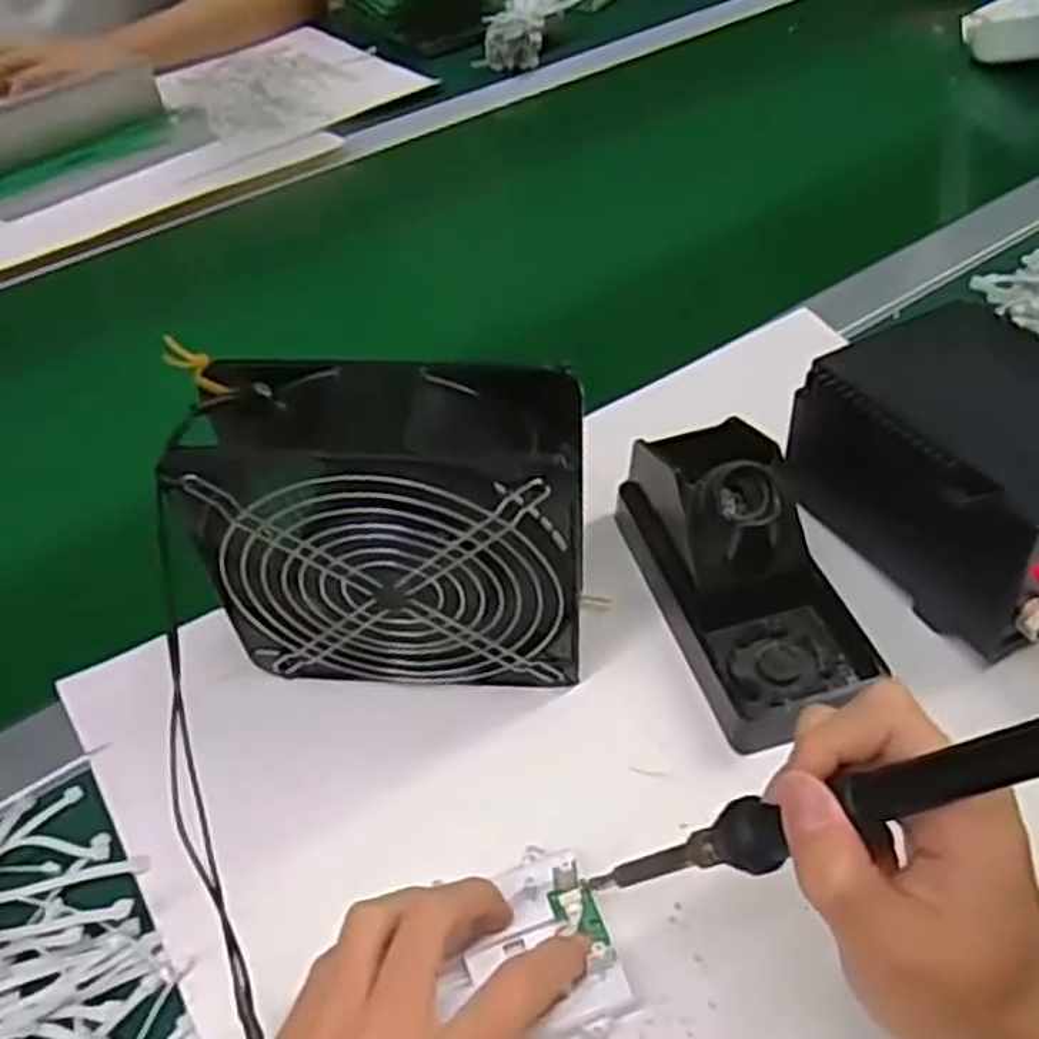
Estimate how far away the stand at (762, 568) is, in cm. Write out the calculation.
Endpoints: (641, 439), (790, 741)
Physical size ≈ 15.4 cm
Size in the image = √((790 − 641)² + (741 − 439)²) = 337 px
Focal length ≈ 930 px
Depth = focal length × physical size / size in the image = 930 × 15.4 / 337 = 42.5 cm
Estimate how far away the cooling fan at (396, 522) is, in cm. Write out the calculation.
Endpoints: (158, 484), (582, 484)
Physical size ≈ 17.7 cm
Size in the image = 582 − 158 = 424 px
Depth = focal length × physical size / size in the image = 930 × 17.7 / 424 = 38.8 cm
